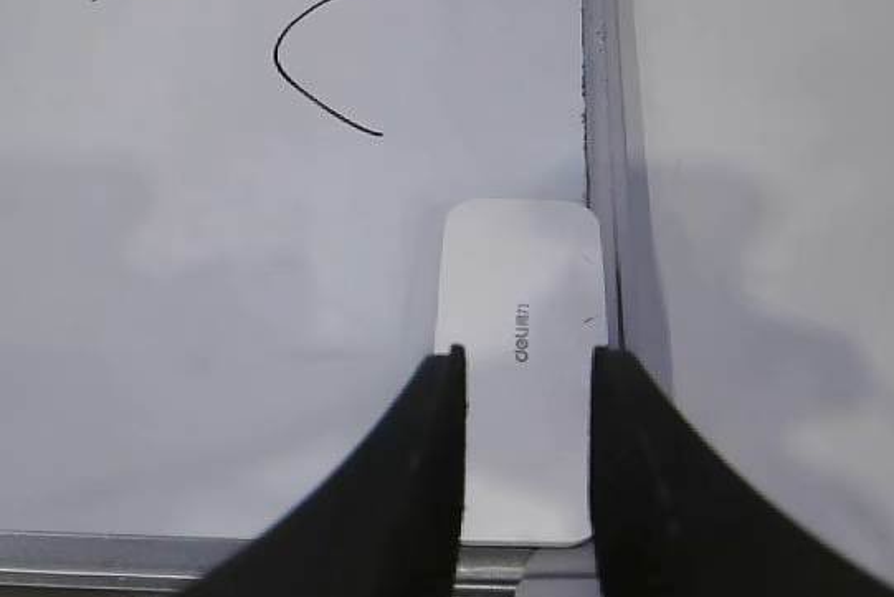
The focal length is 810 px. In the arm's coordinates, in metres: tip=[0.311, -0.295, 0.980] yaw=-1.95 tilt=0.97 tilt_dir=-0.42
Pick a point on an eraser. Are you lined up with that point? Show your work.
Eraser: at (516, 339)
Going straight down, the gripper lands at: (486, 583)
Offset right in the image ≈ 0.008 m
Offset up in the image ≈ 0.074 m
Image right, in the arm's axes = (cos(yaw), sin(yaw)) = (cos(-1.95), sin(-1.95)) = (-0.370, -0.929)
Image up, in the arm's axes = (-sin(yaw), cos(yaw)) = (0.929, -0.370)
Move = offset right × image right + offset up × image up = 0.008 × (-0.370, -0.929) + 0.074 × (0.929, -0.370) = (0.066, -0.035) m
Goal = tip + move = (0.311, -0.295) + (0.066, -0.035) = (0.377, -0.330) m
Distance to move = √(0.066² + (-0.035)²) = 0.075 m
Lined up (within 0.02 m)? 0.075 ≥ 0.02, so no
